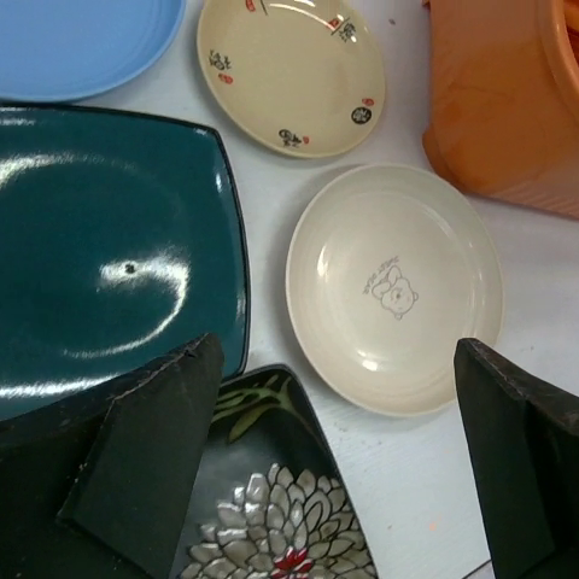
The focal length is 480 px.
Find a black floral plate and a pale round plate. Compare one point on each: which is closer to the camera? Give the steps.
Black floral plate: at (272, 515), depth ≈ 31.9 cm
Pale round plate: at (395, 274), depth ≈ 39.4 cm
Comparison: 31.9 < 39.4
Closer: black floral plate
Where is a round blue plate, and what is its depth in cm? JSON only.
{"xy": [52, 51], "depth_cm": 29.9}
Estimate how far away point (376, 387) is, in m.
0.373
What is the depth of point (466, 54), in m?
0.356
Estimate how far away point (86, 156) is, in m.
0.285
